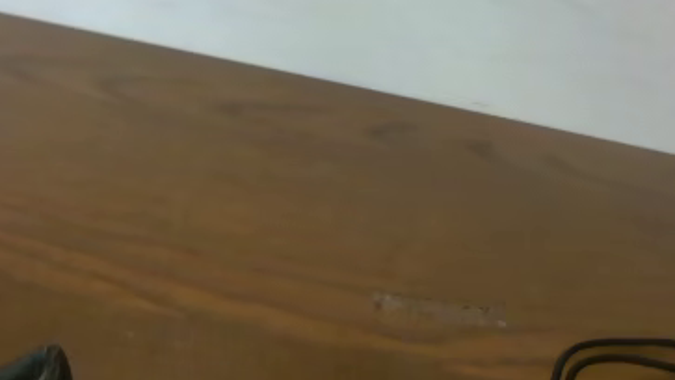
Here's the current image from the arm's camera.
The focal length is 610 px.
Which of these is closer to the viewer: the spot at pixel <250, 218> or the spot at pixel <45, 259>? The spot at pixel <45, 259>
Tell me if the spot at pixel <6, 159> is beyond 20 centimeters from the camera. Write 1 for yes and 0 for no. 1
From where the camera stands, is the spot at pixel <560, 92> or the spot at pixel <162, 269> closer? The spot at pixel <162, 269>
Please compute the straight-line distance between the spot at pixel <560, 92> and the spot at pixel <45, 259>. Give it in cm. Around 48.0 centimeters
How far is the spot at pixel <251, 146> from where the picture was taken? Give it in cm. Around 48.1 centimeters
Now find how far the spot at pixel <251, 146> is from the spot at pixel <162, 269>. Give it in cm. Around 15.7 centimeters
